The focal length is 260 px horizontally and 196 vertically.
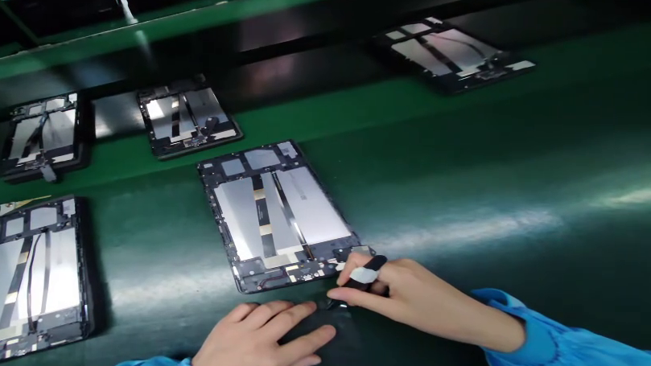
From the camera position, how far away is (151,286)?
26.2cm

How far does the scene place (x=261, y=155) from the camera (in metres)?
0.37

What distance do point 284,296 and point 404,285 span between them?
0.12 m

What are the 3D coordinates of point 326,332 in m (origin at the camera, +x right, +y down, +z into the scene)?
(0.002, 0.203, 0.276)

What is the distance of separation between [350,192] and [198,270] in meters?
0.24

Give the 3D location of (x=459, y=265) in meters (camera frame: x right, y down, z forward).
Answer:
(0.139, 0.124, 0.361)

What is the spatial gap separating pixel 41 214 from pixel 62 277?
0.13m

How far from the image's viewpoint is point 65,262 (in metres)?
0.23

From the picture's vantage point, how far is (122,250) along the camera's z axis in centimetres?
27.6

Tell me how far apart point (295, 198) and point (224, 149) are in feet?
0.57

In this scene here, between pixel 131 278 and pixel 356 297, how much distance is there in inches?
10.46

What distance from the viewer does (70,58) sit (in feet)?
1.70

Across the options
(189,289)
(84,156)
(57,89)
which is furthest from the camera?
(57,89)

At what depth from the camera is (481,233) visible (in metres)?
0.39

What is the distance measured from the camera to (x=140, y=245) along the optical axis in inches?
11.23

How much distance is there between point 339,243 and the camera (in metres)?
0.32

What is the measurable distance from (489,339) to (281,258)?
6.99 inches

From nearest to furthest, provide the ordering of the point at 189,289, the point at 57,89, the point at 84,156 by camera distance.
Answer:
the point at 189,289 < the point at 84,156 < the point at 57,89

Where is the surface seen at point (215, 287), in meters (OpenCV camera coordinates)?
(-0.124, 0.169, 0.282)

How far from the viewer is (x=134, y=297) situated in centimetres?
25.1

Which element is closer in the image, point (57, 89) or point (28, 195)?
point (28, 195)

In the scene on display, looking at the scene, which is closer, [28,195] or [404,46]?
[28,195]
